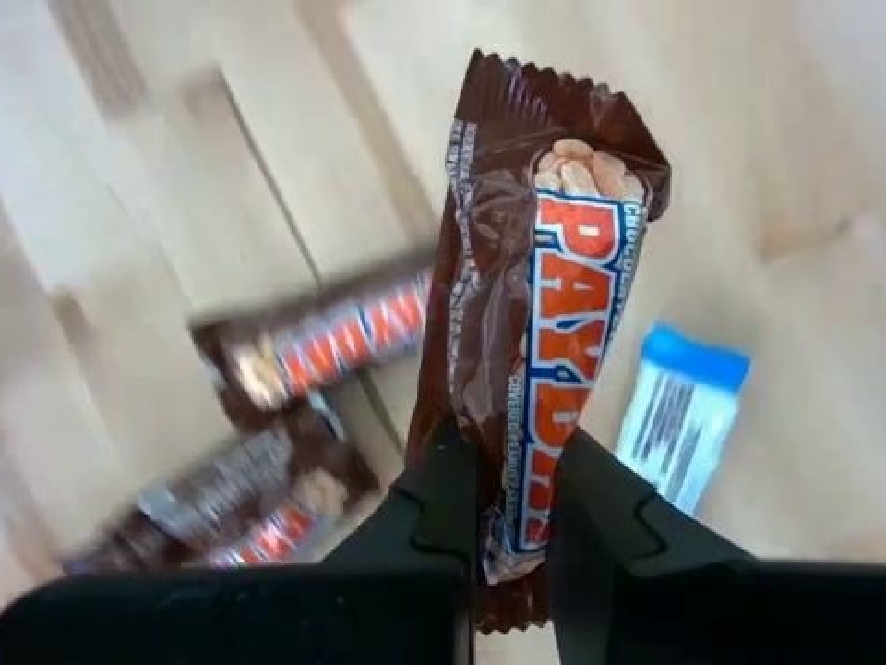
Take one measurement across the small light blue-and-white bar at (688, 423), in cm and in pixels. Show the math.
True size ≈ 3.0 cm
Opposite edges: (630, 402), (725, 437)
Size in the image = √((725 - 630)² + (437 - 402)²) = 101 px
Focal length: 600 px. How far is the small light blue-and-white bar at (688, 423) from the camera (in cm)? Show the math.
Distance = focal length × true size / size in the image = 600 × 3.0 / 101 = 17.8 cm
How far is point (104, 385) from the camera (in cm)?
20.1
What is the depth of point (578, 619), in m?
0.079
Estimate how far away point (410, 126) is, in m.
0.201
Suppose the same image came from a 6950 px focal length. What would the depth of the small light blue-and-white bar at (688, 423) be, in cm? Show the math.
Distance = focal length × true size / size in the image = 6950 × 3.0 / 101 = 206.4 cm
